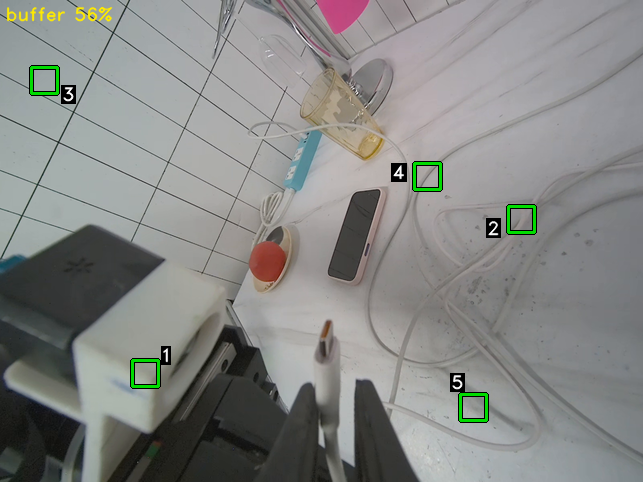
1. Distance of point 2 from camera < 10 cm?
Nope
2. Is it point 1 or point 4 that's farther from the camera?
Point 4
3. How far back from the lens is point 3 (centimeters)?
52.3 cm
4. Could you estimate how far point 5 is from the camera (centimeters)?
24.0 cm
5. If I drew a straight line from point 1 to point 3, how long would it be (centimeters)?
71.8 cm
